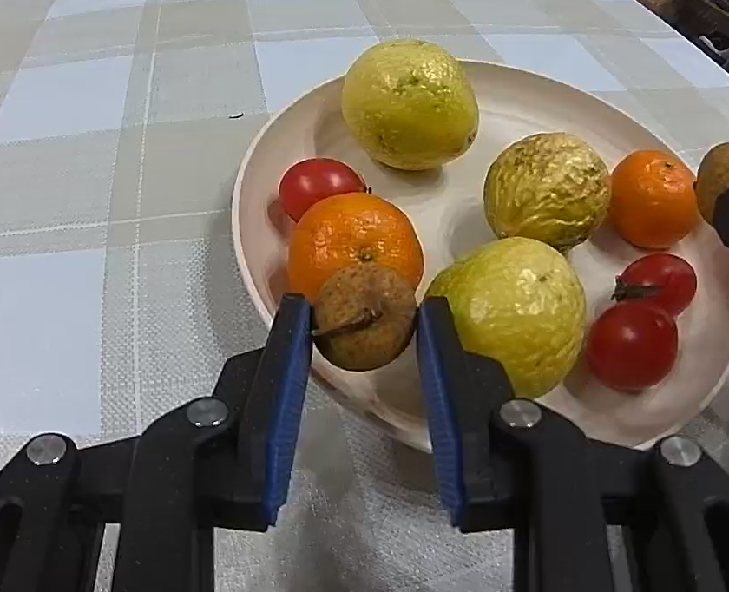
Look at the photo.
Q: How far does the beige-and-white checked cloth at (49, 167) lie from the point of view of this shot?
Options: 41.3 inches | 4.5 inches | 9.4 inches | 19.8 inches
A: 9.4 inches
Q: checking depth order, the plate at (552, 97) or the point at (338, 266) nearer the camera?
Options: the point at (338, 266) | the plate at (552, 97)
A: the point at (338, 266)
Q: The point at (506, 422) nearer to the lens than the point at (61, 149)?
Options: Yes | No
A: Yes
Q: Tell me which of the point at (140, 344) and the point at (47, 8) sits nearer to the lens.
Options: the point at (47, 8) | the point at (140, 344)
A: the point at (140, 344)
